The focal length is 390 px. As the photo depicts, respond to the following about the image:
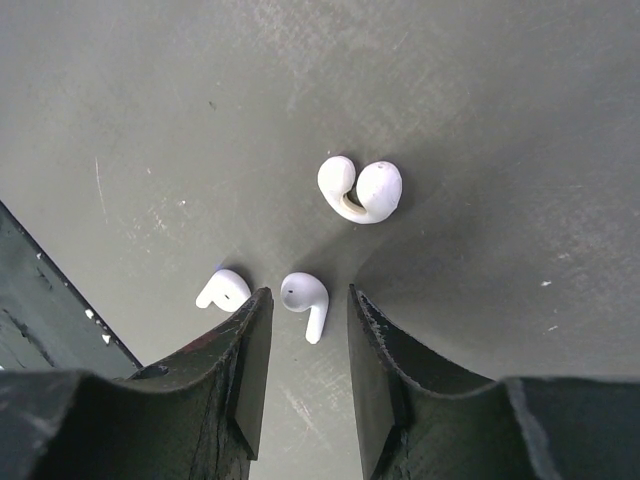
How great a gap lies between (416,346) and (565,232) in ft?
0.204

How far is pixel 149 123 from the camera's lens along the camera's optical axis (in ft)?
0.535

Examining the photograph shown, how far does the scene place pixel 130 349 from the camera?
21.9cm

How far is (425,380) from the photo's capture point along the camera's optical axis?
0.227 feet

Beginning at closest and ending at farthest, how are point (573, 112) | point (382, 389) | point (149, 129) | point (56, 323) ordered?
1. point (382, 389)
2. point (573, 112)
3. point (149, 129)
4. point (56, 323)

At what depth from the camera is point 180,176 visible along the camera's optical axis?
0.166 metres

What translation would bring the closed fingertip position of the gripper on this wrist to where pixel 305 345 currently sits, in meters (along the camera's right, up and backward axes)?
(-0.002, -0.024, -0.019)

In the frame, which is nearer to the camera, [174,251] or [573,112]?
[573,112]

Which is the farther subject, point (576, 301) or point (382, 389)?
point (576, 301)

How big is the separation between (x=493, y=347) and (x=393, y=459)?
81 mm

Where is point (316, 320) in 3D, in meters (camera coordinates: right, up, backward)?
(-0.001, -0.031, -0.156)

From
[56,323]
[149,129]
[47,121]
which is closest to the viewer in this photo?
[149,129]

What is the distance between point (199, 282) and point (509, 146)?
0.138m

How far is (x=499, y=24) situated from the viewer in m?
0.106

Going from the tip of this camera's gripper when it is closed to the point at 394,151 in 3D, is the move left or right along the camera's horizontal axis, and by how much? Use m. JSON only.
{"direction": "right", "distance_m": 0.028}

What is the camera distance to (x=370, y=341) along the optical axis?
0.308 ft

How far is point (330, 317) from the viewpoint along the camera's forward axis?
15.9cm

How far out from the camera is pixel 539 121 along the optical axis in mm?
109

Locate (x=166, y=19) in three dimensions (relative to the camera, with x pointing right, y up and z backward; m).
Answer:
(-0.057, 0.084, -0.145)

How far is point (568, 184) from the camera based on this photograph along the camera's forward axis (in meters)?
0.111

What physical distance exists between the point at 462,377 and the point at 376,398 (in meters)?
0.018

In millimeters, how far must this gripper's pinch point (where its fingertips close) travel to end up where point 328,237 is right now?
23

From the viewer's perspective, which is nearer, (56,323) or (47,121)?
(47,121)

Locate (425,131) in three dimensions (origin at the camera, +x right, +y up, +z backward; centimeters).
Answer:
(3.3, 3.5, -12.2)

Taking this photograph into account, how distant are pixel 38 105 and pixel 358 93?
0.160 meters

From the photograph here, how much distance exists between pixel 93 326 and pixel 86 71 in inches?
5.42

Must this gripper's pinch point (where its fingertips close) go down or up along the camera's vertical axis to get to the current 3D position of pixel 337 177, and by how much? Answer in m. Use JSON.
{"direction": "up", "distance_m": 0.042}
